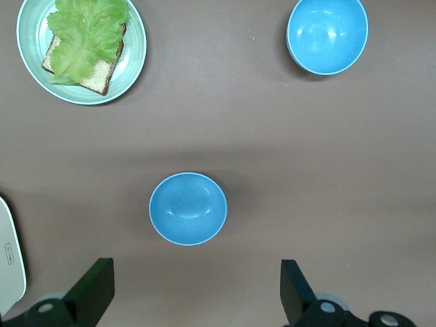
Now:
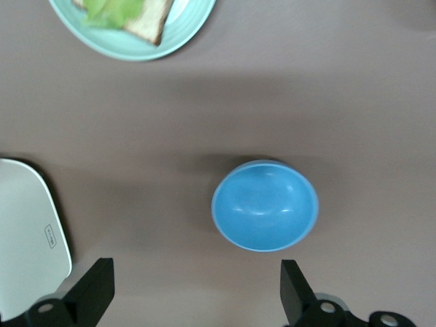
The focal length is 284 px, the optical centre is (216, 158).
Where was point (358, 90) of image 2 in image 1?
[245, 120]
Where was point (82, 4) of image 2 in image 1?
[50, 68]
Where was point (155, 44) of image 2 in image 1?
[102, 94]
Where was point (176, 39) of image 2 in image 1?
[118, 90]
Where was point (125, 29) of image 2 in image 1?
[80, 85]
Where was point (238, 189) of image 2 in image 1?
[170, 198]
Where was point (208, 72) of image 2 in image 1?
[141, 112]
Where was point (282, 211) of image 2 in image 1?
[203, 211]
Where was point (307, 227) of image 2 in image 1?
[221, 219]
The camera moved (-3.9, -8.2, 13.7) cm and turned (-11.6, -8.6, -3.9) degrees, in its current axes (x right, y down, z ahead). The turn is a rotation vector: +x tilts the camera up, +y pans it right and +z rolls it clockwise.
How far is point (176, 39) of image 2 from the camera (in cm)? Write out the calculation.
Match in image 1: (118, 90)
Lens distortion: small
Corrected for the turn = (118, 90) rotated by (11.6, 8.6, 3.9) degrees = (165, 24)
Disparity in y = 24 − 39 = -15 px
Pixels from centre = 24 − 158 = -134 px
Depth = (focal length × move down − pixels from centre × move ahead) / disparity = (284 × (-8.2) − (-134) × 13.7) / (-15) = (-2328.8 − (-1835.8)) / (-15) = -493 / (-15) = 32.9 cm
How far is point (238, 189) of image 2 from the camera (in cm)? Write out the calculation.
Match in image 1: (170, 198)
Lens distortion: small
Corrected for the turn = (170, 198) rotated by (11.6, 8.6, 3.9) degrees = (213, 138)
Disparity in y = 138 − 189 = -51 px
Pixels from centre = 138 − 158 = -20 px
Depth = (focal length × move down − pixels from centre × move ahead) / disparity = (284 × (-8.2) − (-20) × 13.7) / (-51) = (-2328.8 − (-274)) / (-51) = -2054.8 / (-51) = 40.3 cm
